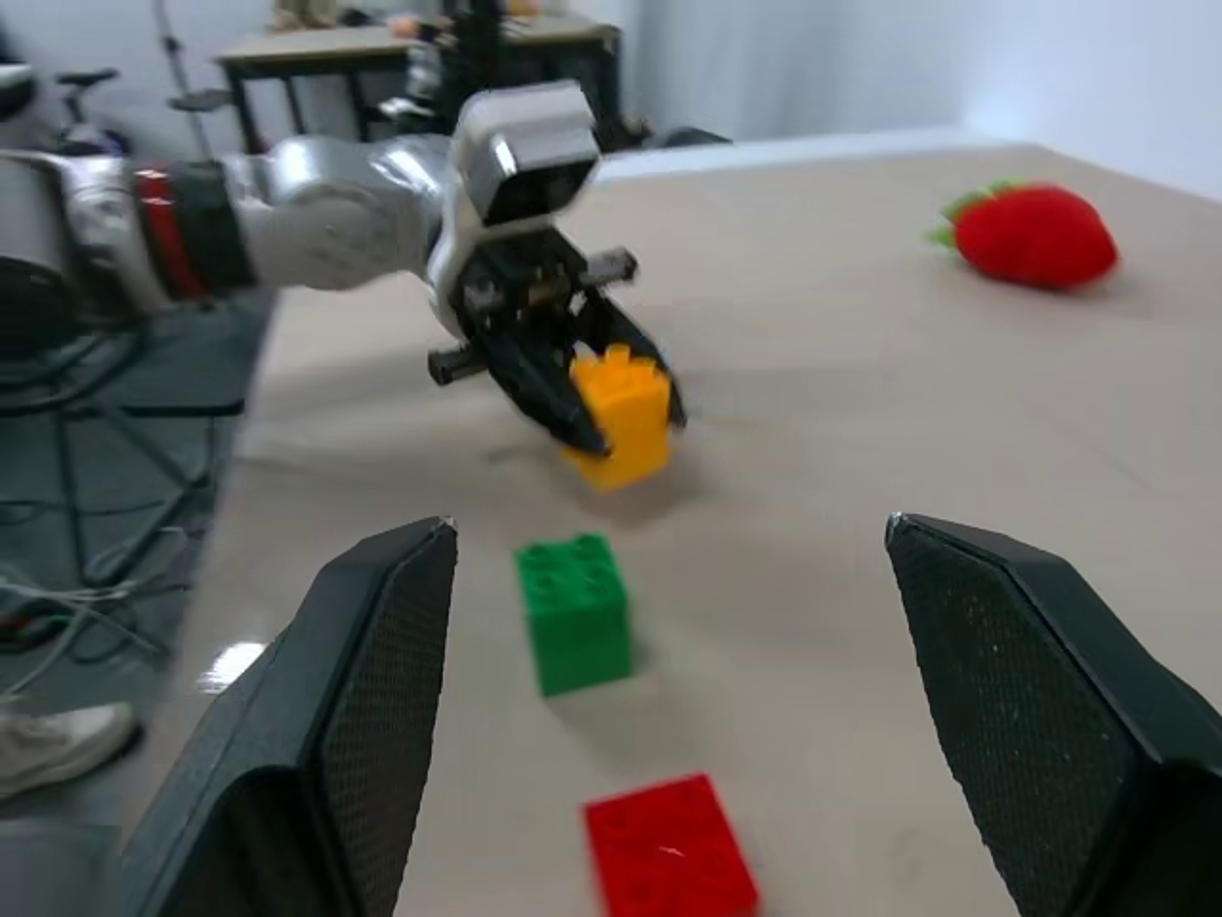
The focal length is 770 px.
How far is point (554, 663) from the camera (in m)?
0.23
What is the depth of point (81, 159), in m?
0.32
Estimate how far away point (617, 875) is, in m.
0.15
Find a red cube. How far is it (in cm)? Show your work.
Location: (671, 875)
Opposite edges: (597, 877), (736, 842)
Size in the image = √((736 - 597)² + (877 - 842)²) = 143 px
True size ≈ 3.0 cm
Distance from the camera = focal length · true size / size in the image = 770 · 3.0 / 143 = 16.2 cm
